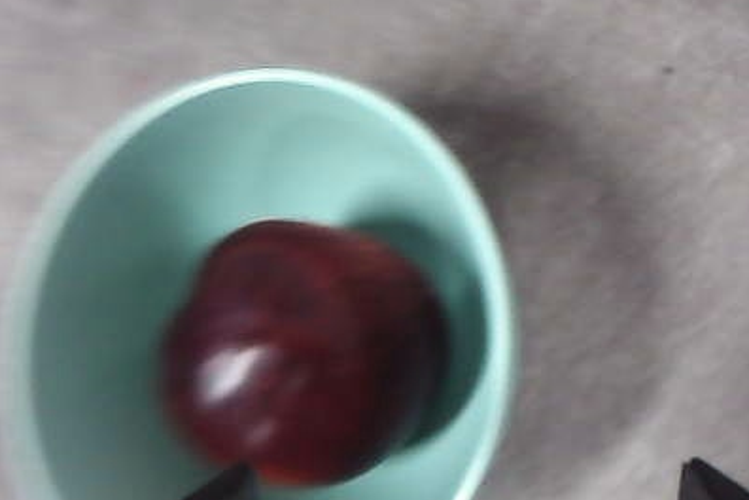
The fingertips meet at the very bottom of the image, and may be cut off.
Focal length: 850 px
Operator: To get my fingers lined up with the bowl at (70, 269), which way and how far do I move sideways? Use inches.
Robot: left 4 in
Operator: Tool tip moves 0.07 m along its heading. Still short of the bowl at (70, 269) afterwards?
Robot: yes
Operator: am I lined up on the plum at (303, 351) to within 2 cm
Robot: no
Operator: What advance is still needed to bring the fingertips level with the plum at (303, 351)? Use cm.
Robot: roughly 5 cm
